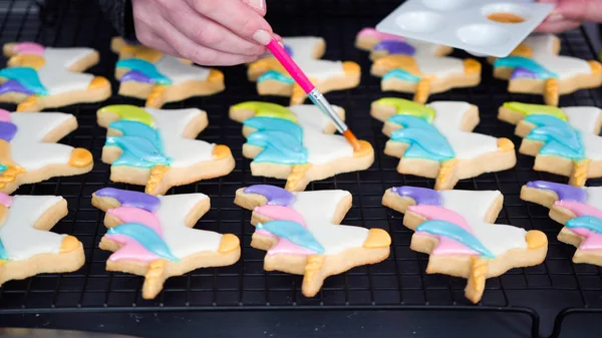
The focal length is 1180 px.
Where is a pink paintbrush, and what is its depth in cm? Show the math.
Pixel: (311, 90)
Edges: (270, 40), (359, 147)
Span in the image = sqrt((359 - 270)**2 + (147 - 40)**2) = 139 px
Actual span ~ 8.5 cm
Depth = focal length * actual span / span in the image = 1180 * 8.5 / 139 = 72.2 cm
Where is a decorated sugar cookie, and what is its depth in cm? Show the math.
Pixel: (465, 235)
Edges: (382, 197), (539, 263)
Span in the image = sqrt((539 - 382)**2 + (263 - 197)**2) = 170 px
Actual span ~ 9.4 cm
Depth = focal length * actual span / span in the image = 1180 * 9.4 / 170 = 65.2 cm
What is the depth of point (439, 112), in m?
0.746
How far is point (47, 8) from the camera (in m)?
0.856
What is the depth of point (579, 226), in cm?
65.5
